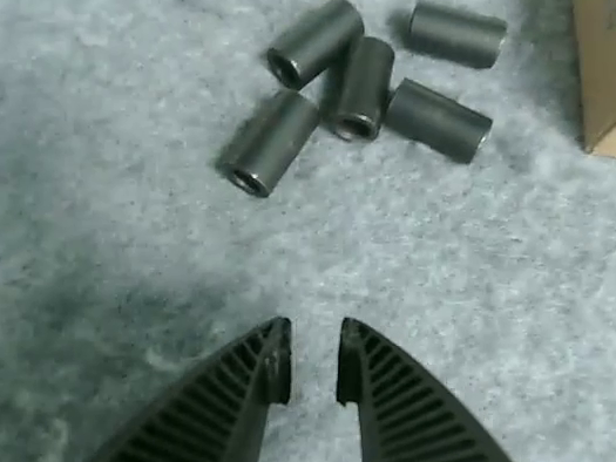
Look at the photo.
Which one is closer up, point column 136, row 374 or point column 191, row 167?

point column 136, row 374

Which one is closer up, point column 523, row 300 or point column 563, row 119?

point column 523, row 300

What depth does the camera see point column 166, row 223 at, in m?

0.171

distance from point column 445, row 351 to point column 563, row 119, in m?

0.100

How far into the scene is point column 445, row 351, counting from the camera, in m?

0.161

